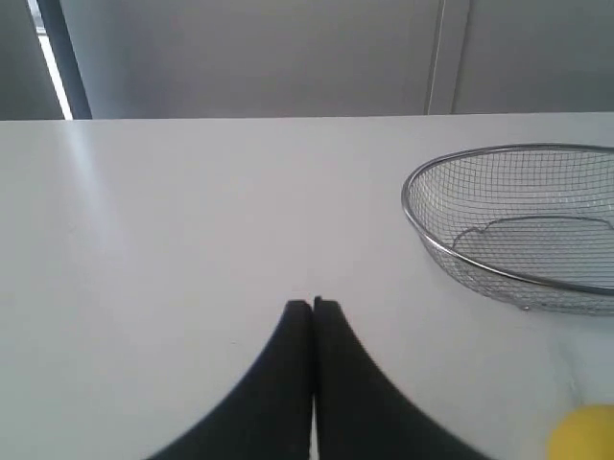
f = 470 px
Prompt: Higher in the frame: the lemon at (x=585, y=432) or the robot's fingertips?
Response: In the frame, the robot's fingertips appear higher than the lemon at (x=585, y=432).

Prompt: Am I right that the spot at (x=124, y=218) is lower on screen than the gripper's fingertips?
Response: No.

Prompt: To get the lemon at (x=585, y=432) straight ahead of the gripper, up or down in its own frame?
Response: You'd move down.

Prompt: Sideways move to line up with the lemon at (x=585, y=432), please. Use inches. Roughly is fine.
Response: I'd say 5 in to the right.

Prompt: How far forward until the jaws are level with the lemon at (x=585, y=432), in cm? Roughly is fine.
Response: About 8 cm, forward only.

